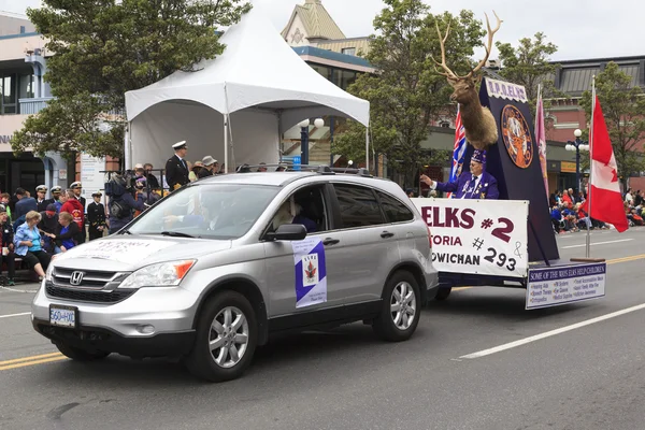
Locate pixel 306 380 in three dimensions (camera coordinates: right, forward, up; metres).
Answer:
(-0.13, 6.78, -1.40)

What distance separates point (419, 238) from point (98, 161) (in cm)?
2678

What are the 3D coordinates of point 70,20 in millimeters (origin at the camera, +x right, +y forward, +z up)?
(-6482, 20500, 4989)

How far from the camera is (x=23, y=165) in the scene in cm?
4166

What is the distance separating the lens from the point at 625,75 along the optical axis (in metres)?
49.7

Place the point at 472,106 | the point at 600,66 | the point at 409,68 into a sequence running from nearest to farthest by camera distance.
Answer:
the point at 472,106 → the point at 409,68 → the point at 600,66

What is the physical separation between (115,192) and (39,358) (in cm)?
695

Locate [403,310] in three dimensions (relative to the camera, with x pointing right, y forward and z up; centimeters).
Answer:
(87, 851, -102)

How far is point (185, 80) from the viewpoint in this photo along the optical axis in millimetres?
17625

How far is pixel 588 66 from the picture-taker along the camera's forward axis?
6788 cm

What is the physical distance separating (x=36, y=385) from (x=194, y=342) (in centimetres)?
142

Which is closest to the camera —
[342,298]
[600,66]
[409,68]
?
[342,298]

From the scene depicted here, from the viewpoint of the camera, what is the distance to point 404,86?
1213 inches

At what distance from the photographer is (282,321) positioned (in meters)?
7.00

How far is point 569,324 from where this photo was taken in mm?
9758

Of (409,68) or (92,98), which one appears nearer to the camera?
(92,98)

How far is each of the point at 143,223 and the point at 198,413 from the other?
2.40m

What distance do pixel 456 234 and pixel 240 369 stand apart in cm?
462

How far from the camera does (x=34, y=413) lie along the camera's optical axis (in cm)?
570

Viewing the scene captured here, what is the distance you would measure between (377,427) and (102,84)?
1768cm

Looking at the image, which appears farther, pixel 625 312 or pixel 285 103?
pixel 285 103

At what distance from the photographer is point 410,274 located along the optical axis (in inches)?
337
